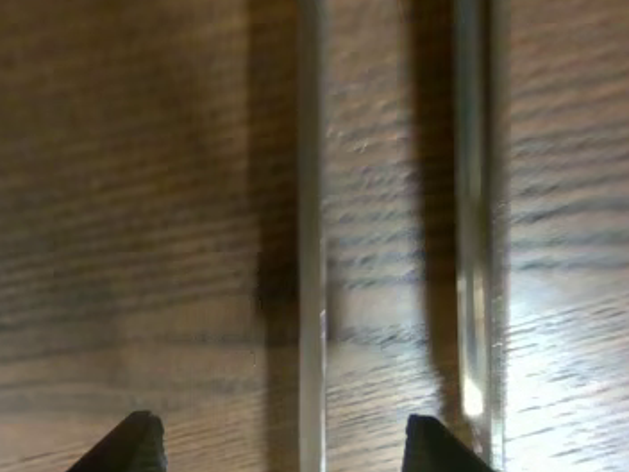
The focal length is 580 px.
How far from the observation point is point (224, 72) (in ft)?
0.309

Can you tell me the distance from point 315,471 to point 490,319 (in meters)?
0.048

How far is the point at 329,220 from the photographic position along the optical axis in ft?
0.344

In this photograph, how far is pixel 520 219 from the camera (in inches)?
4.34

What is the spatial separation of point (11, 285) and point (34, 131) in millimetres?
28

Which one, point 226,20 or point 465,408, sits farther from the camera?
point 465,408

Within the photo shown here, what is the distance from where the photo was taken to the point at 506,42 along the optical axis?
100 mm

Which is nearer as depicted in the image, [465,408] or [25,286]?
[25,286]

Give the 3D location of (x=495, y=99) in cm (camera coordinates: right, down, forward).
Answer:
(3.1, -2.4, 10.3)

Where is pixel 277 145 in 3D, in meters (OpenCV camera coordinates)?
(-0.006, -0.015, 0.099)

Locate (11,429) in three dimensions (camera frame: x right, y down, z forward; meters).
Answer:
(-0.058, 0.037, 0.108)

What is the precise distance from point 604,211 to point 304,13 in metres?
0.067

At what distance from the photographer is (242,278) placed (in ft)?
0.346

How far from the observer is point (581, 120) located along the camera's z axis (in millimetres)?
106

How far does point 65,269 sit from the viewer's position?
10.0 cm

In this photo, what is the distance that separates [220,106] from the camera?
0.096m

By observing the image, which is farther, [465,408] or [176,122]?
[465,408]

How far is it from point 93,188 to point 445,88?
0.205 feet

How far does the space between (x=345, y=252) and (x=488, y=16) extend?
47 mm

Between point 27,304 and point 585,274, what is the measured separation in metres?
0.105

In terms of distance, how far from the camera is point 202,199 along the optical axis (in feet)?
0.329
